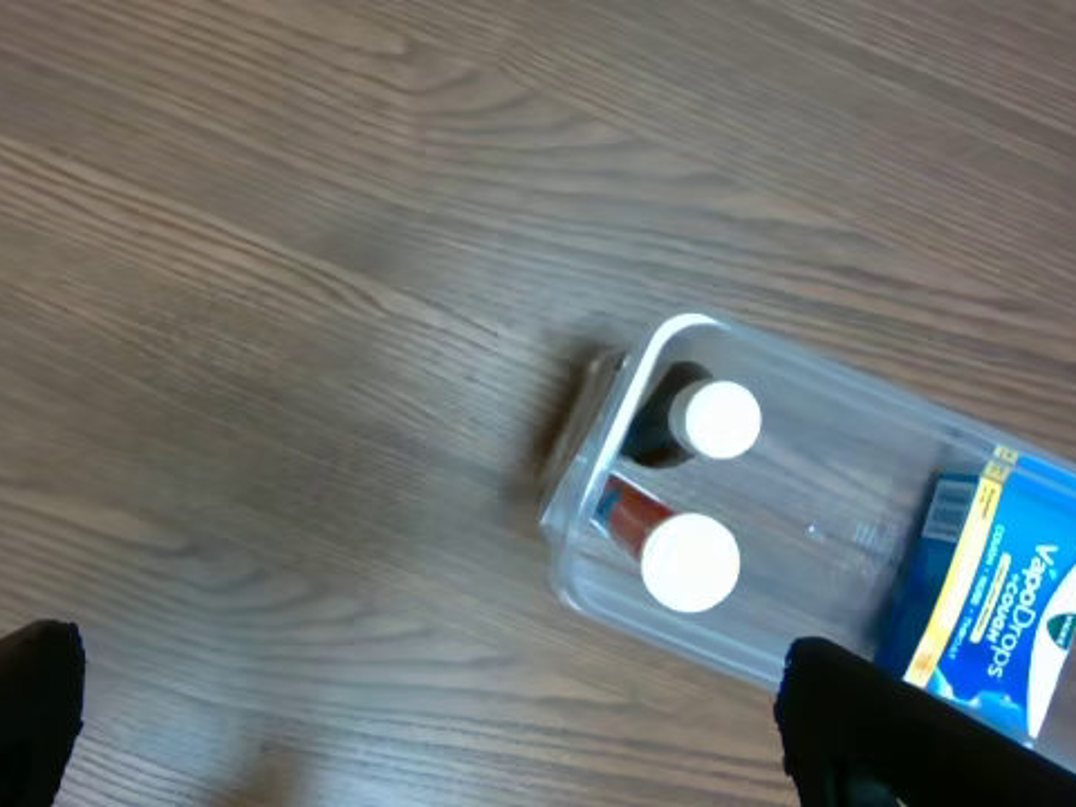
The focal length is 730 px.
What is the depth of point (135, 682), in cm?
38.3
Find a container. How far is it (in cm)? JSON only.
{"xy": [817, 496], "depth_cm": 40.0}
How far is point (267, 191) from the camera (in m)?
0.375
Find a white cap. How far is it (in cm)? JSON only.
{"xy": [691, 550], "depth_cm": 25.1}
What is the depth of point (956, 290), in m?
0.400
